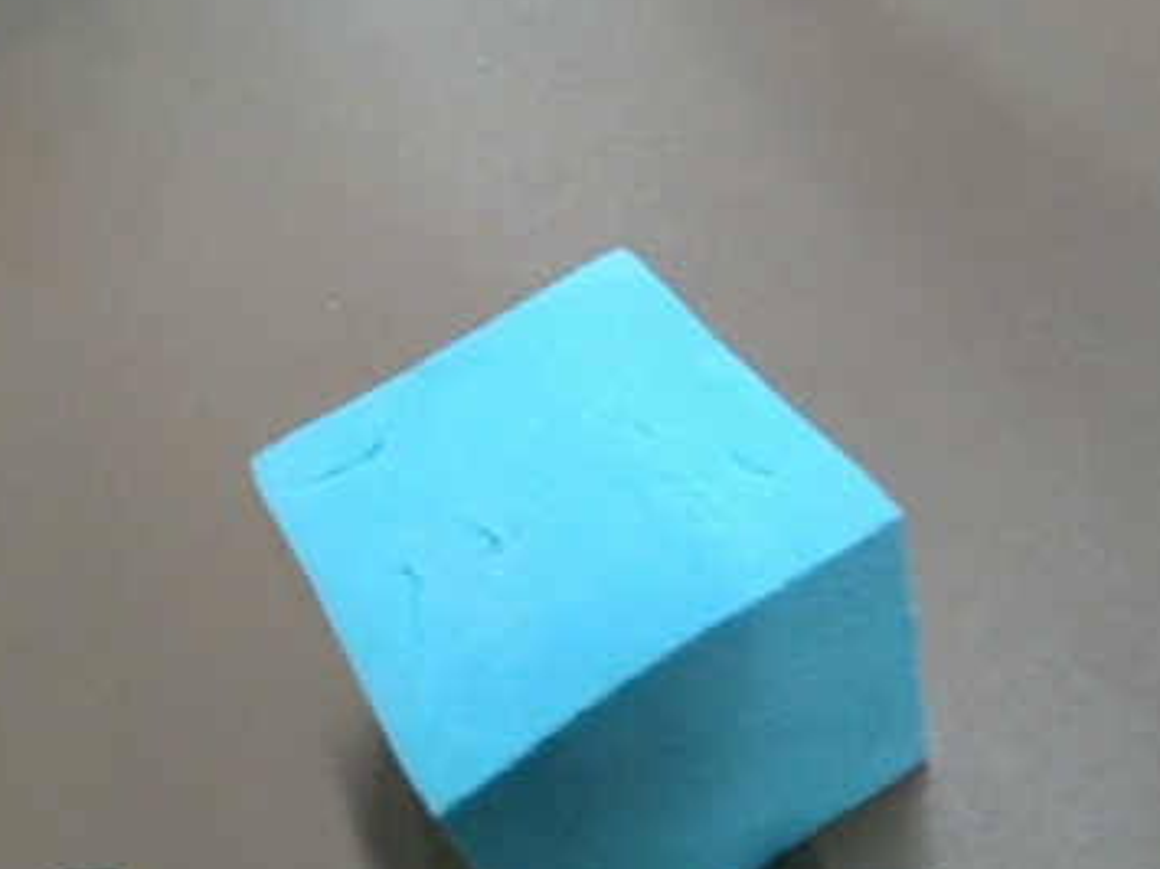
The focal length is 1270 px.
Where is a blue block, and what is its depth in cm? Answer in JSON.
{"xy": [599, 592], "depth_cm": 14.2}
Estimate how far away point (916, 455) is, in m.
0.220
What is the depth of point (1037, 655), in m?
0.190
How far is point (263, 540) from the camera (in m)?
0.243
